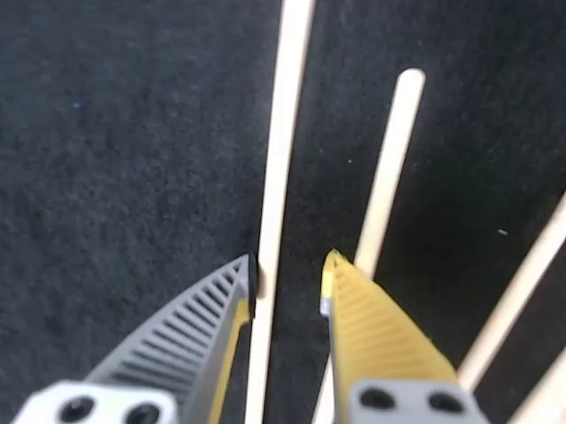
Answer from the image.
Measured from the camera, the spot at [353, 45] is ten centimetres away.
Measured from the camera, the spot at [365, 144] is eleven centimetres away.
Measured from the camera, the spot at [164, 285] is thirteen centimetres away.
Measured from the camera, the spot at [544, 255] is twelve centimetres away.
